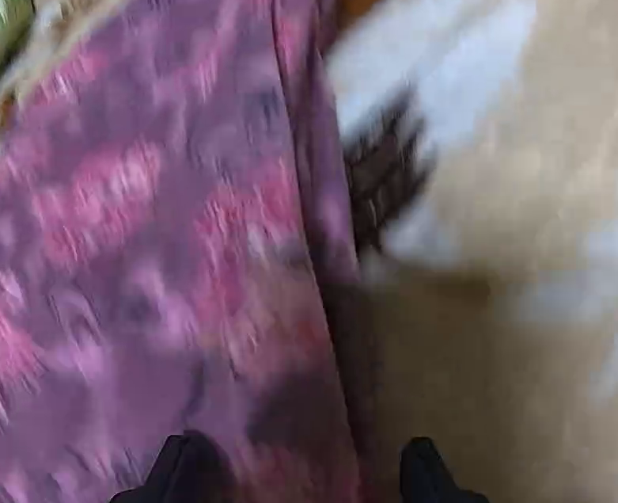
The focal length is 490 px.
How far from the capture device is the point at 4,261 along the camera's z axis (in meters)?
0.185

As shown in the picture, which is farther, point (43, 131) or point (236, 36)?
point (43, 131)

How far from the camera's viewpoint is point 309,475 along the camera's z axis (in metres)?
0.105

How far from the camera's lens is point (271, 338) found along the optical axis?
0.116m

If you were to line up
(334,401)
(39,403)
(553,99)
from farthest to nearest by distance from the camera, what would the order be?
1. (39,403)
2. (553,99)
3. (334,401)

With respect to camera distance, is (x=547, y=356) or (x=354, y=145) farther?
(x=354, y=145)

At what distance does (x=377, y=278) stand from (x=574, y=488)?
81 mm

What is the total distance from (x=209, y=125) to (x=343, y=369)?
8.9 cm

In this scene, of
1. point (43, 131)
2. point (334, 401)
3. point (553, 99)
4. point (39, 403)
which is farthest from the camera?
point (43, 131)

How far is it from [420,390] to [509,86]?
99 mm

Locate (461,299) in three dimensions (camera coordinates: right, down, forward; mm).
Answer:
(42, 12, 128)

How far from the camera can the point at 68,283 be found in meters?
0.167

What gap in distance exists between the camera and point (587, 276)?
0.113 metres

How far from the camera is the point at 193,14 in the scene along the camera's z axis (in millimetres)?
194

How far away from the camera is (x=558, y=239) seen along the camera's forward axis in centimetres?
12.0

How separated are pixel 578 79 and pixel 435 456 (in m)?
0.121

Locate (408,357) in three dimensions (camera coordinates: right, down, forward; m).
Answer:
(0.027, 0.029, 0.130)

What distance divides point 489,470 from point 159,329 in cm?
10.1

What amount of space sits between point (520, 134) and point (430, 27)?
0.062m

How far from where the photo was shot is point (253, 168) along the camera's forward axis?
134 mm

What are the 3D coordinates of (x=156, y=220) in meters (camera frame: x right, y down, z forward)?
(-0.050, -0.011, 0.157)

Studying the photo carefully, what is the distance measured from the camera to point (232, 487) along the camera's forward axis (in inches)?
4.42

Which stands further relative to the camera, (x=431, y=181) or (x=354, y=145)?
(x=354, y=145)
